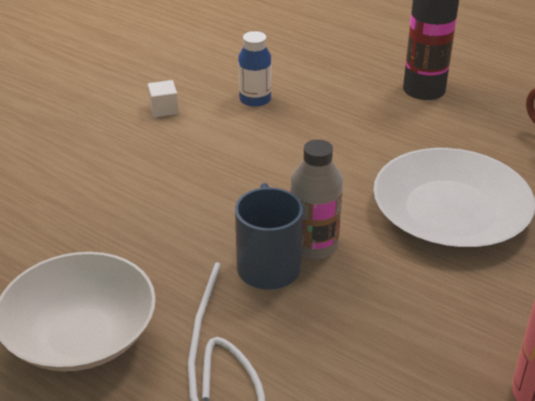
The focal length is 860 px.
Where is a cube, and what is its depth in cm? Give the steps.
Location: (163, 98)
Endpoints: (161, 82), (165, 115)
Size in pixels = √((165 − 161)² + (115 − 82)²) = 33 px
Physical size ≈ 4.5 cm
Distance = focal length × physical size ÷ size in pixels = 860 × 4.5 ÷ 33 = 117.3 cm
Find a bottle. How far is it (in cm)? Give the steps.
Location: (318, 199)
Endpoints: (299, 199), (341, 199)
Size in pixels = 341 − 299 = 42 px
Physical size ≈ 4.5 cm
Distance = focal length × physical size ÷ size in pixels = 860 × 4.5 ÷ 42 = 92.1 cm
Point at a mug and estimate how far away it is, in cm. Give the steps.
Location: (268, 247)
Endpoints: (268, 185), (268, 289)
Size in pixels = 289 − 185 = 104 px
Physical size ≈ 10.8 cm
Distance = focal length × physical size ÷ size in pixels = 860 × 10.8 ÷ 104 = 89.3 cm
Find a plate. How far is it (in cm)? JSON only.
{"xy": [454, 197], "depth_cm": 101.5}
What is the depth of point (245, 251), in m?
0.88
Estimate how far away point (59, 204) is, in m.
1.01
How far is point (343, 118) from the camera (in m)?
1.16
